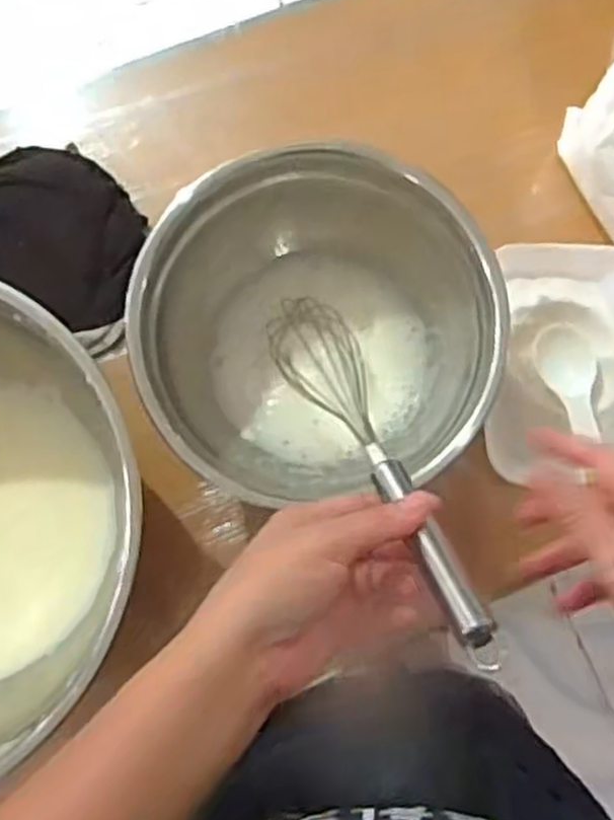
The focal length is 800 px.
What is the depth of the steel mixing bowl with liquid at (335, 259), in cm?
51.1
